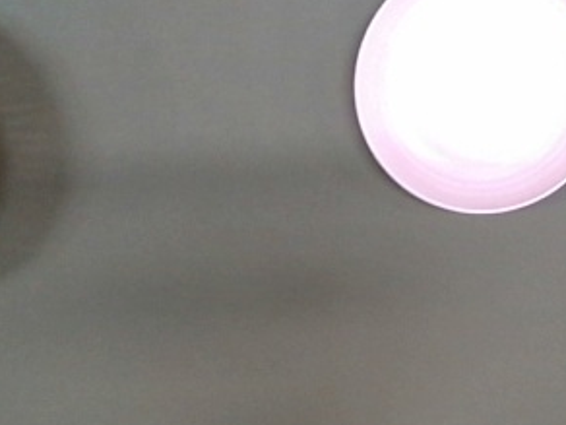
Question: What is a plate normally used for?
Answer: It is normally used for serving or holding food.

Question: How far away does the point at column 332, row 28 sit from the point where this was shot? No need to be exact.
Answer: I'd estimate 592 mm.

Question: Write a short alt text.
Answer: Pale pink plate in the corner of a plain grey surface.

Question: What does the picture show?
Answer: A round pale pink plate, brightly lit and partly cut off at the top right, sits on a plain grey surface, with a blurry dark brownish shape at the left edge.

Question: Where along the depth axis is the pink plate at column 485, row 80, counting from the camera? No need to be exact.
Answer: It's 572 mm away.

